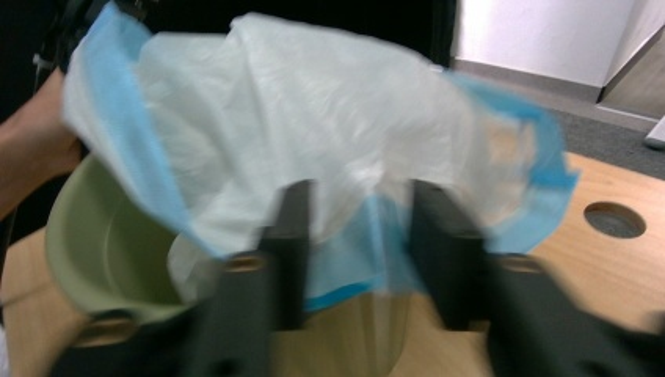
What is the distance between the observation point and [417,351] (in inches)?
10.99

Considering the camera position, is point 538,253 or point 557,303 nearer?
point 557,303

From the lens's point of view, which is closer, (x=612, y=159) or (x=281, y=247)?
(x=281, y=247)

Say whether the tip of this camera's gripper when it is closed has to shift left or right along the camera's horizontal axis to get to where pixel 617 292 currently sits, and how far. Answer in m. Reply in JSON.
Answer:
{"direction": "right", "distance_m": 0.233}

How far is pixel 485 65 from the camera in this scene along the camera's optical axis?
5.789ft

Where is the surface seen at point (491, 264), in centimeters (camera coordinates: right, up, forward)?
(3.4, -1.6, 7.1)

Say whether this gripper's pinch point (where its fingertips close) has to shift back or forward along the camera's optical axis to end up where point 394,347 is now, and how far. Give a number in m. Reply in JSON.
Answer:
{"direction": "forward", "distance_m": 0.130}

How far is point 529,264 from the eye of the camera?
7.0 cm

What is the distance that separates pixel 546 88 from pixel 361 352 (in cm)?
180.6

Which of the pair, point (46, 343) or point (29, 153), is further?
point (46, 343)

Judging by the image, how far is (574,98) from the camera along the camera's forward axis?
5.005 feet

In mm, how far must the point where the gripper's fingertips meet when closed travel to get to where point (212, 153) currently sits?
60

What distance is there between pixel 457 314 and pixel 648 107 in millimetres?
1870

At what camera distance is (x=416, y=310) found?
30.3 centimetres

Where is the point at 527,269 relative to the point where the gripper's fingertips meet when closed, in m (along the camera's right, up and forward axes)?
(0.031, -0.008, -0.044)

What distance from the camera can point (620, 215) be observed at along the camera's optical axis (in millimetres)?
348

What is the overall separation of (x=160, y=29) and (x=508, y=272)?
1.299 m

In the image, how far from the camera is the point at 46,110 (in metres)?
0.276

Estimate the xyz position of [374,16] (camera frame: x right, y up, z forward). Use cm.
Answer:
(18.7, 74.9, 147.1)

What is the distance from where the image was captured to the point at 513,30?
1.574 meters

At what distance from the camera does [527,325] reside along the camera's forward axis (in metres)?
0.056

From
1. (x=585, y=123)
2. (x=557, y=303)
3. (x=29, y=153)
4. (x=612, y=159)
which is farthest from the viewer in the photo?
(x=585, y=123)

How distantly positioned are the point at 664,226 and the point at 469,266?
1.253 ft

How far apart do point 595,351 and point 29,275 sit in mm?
565

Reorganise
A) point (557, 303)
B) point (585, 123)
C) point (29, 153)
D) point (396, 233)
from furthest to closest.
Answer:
point (585, 123) → point (29, 153) → point (396, 233) → point (557, 303)

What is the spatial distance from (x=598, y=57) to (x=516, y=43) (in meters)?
0.333

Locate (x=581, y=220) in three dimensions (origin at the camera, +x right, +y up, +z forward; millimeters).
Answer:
(255, -32, 344)
